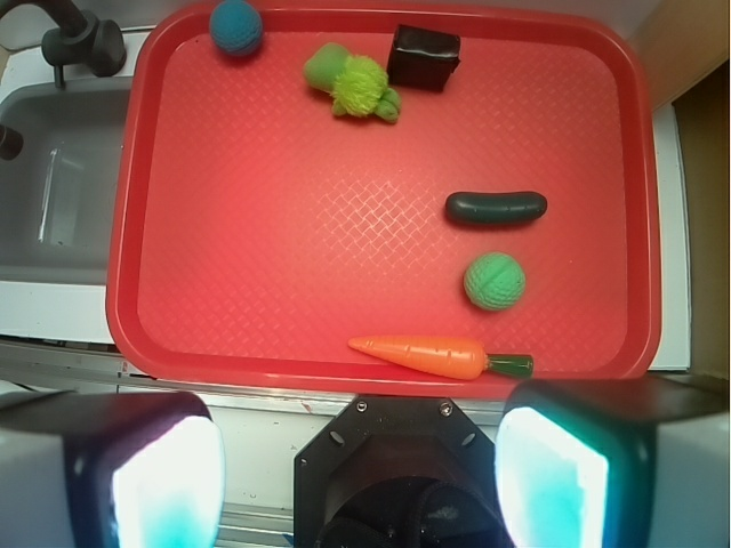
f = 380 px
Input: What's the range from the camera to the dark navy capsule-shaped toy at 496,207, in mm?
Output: Roughly 272 mm.
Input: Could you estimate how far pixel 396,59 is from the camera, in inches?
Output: Roughly 10.8 in.
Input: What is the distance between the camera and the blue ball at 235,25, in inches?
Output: Roughly 11.2 in.
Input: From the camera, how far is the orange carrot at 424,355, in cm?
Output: Roughly 26.6 cm.
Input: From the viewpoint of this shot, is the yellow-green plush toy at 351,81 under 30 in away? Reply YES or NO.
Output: YES.
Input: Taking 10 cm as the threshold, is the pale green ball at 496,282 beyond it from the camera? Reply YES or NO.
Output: YES.
